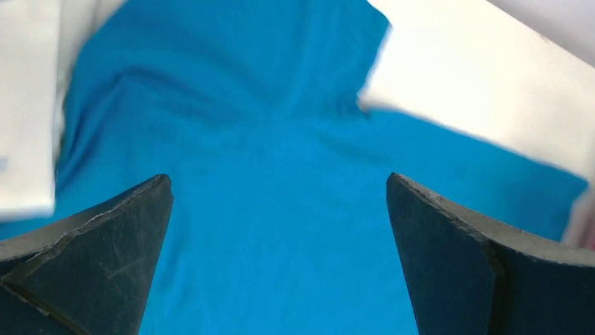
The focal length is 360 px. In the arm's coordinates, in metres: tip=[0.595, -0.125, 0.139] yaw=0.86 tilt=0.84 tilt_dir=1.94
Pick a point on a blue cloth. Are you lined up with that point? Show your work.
Blue cloth: at (223, 66)
Where the gripper would land if lowered vertically: (204, 143)
Gap right in the picture ≈ 0.015 m
Gap up in the picture ≈ 0.052 m
Picture right, in the arm's axes = (cos(yaw), sin(yaw)) = (cos(0.86), sin(0.86)) = (0.652, 0.758)
Picture up, in the arm's axes = (-sin(yaw), cos(yaw)) = (-0.758, 0.652)
Move = gap right × picture right + gap up × picture up = 0.015 × (0.652, 0.758) + 0.052 × (-0.758, 0.652) = (-0.030, 0.045) m
Target = tip + move = (0.595, -0.125) + (-0.030, 0.045) = (0.565, -0.080) m
Distance to move = √((-0.030)² + 0.045²) = 0.054 m
Lined up (within 0.02 m)? 0.054 ≥ 0.02, so no
